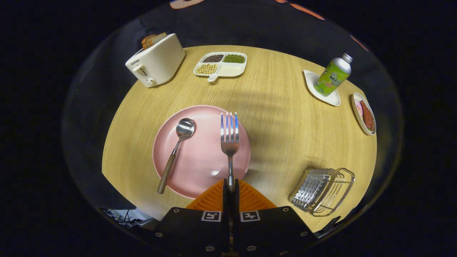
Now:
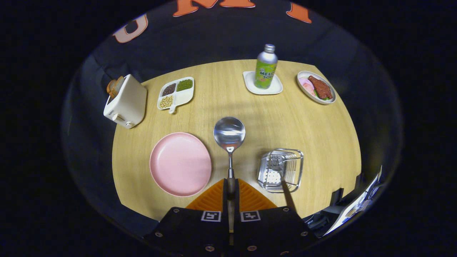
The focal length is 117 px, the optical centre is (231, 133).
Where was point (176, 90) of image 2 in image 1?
[223, 60]
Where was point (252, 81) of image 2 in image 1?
[312, 82]
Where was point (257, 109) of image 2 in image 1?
[314, 114]
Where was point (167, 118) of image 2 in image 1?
[201, 87]
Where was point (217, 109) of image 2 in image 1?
[271, 97]
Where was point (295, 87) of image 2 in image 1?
[349, 106]
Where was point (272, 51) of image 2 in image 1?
[349, 61]
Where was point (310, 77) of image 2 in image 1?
[361, 102]
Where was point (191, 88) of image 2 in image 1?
[243, 64]
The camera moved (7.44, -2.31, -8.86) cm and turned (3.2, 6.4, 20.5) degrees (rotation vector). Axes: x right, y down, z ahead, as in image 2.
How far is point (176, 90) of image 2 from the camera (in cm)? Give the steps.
In image 1: (223, 60)
Lens distortion: too large to triangulate
Depth by eye ≈ 40.7 cm
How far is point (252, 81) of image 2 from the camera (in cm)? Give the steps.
In image 1: (312, 82)
Lens distortion: too large to triangulate
Depth by eye ≈ 40.5 cm
